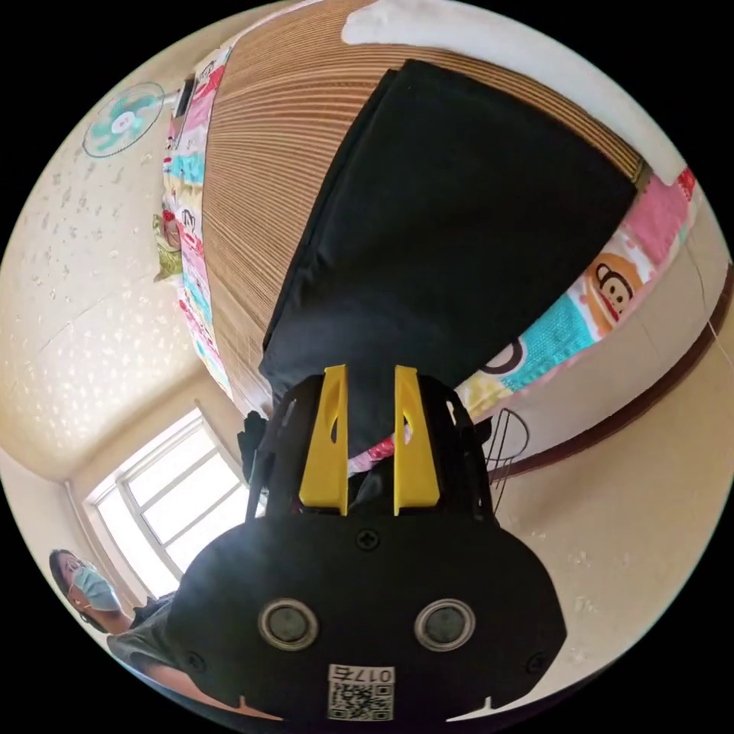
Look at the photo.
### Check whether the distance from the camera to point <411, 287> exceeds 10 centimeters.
Yes.

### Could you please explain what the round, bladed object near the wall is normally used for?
It is a fan, which is normally used to move air and keep people cool.

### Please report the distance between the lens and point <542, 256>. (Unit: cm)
14.8

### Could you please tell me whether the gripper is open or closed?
It is open.

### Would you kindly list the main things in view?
In view are a black folded garment, a striped brown mat, colourful fabric with cartoon monkeys, a fan, a window, a person wearing a face mask, and a black gripper with yellow fingers.

